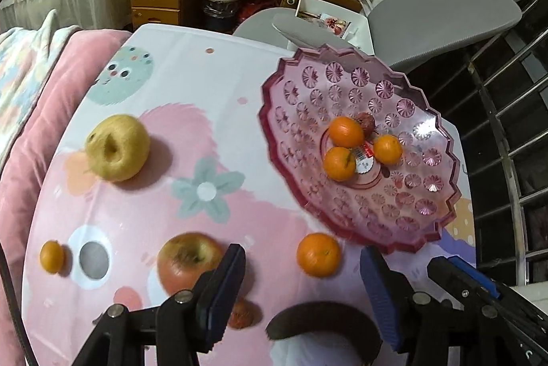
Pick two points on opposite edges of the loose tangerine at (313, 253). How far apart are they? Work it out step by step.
Real size ≈ 4.5 cm
Edge pixels: (297, 247), (339, 264)
Apparent size = √((339 − 297)² + (264 − 247)²) = 45 px
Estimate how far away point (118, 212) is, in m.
0.205
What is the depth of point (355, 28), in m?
0.712
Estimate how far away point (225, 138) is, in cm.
27.2
